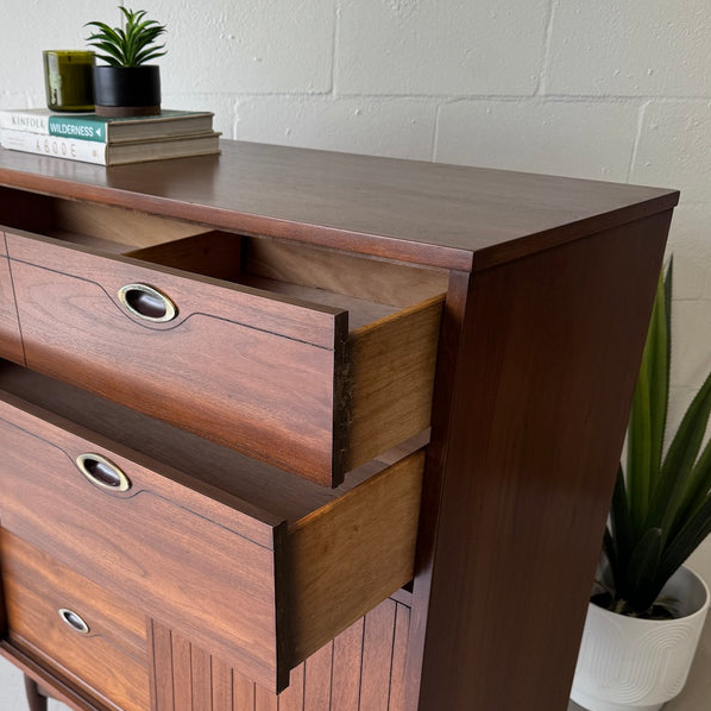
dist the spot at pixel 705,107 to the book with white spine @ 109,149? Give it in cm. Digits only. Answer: 96
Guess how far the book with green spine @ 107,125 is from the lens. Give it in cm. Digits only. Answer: 152
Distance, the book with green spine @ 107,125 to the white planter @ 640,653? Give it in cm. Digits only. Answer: 118
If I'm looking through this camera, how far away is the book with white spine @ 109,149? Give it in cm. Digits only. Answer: 153
